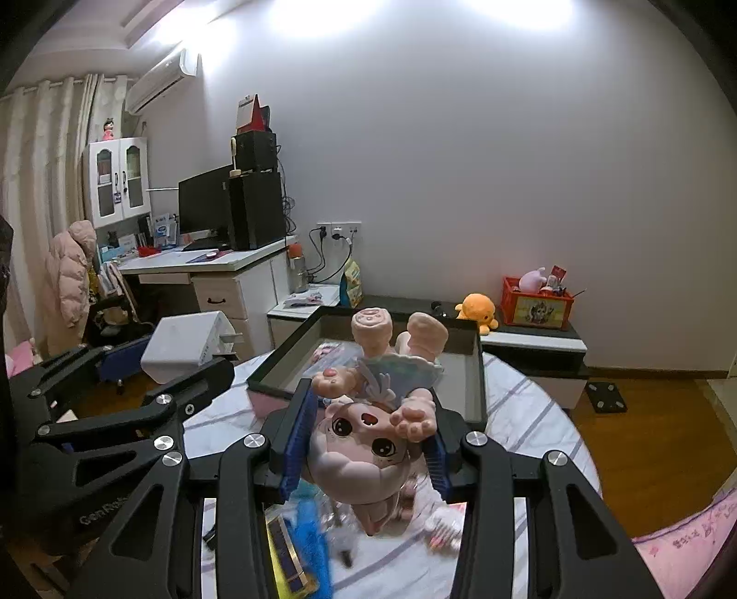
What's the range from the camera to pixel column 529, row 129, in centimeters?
In this image, the depth of pixel column 529, row 129 is roughly 91.6 cm.
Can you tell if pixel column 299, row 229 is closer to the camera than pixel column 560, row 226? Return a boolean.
False
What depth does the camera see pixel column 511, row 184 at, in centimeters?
Measured from the camera, pixel column 511, row 184 is 106.5 cm away.
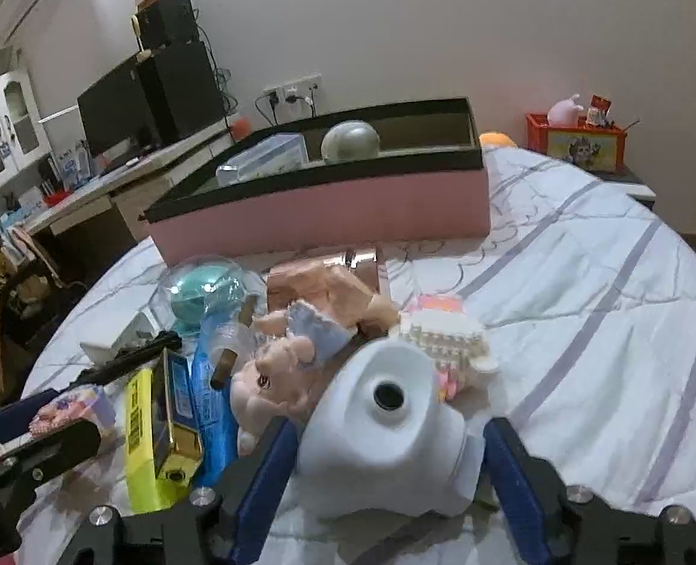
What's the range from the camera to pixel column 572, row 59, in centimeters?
In this image, the depth of pixel column 572, row 59 is roughly 94.1 cm.
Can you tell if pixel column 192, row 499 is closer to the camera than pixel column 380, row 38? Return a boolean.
True
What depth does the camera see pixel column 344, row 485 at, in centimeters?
Measured from the camera, pixel column 344, row 485 is 8.9 cm away.
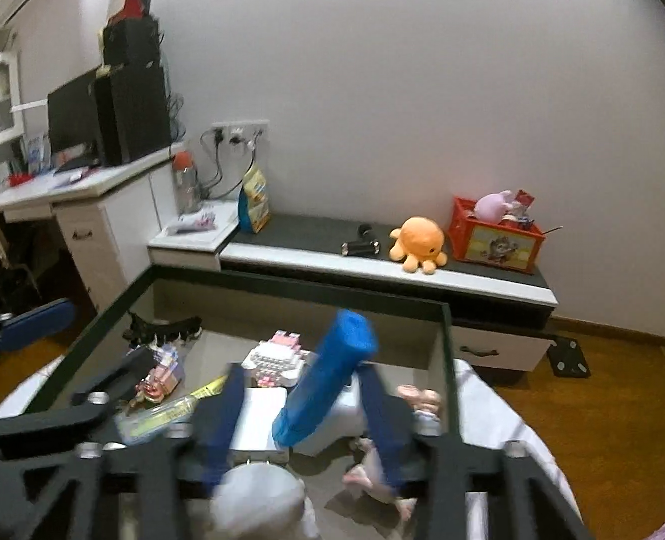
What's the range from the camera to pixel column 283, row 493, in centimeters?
In this image, the depth of pixel column 283, row 493 is roughly 10.5 cm.
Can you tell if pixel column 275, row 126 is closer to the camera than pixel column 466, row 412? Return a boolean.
False
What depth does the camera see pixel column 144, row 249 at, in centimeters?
Measured from the camera, pixel column 144, row 249 is 96.0 cm away.
